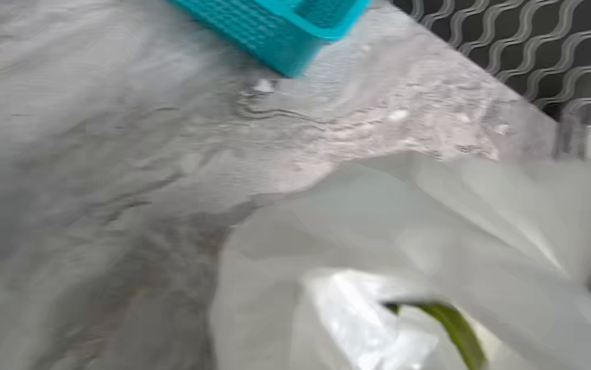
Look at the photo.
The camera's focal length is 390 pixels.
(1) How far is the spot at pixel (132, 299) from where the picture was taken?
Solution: 33.6 centimetres
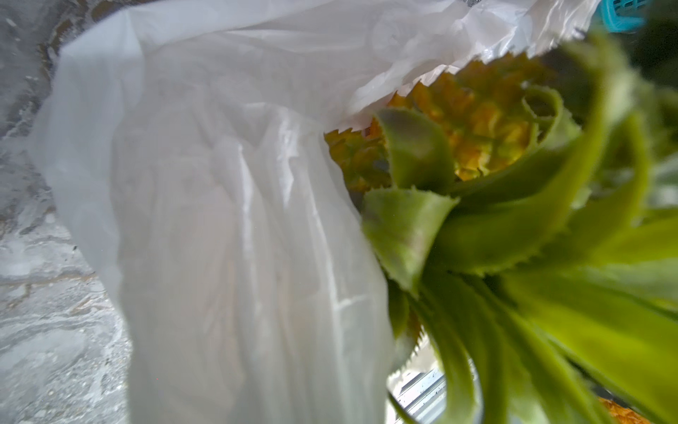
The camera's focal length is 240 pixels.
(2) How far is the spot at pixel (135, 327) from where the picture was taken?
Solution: 15.4 centimetres
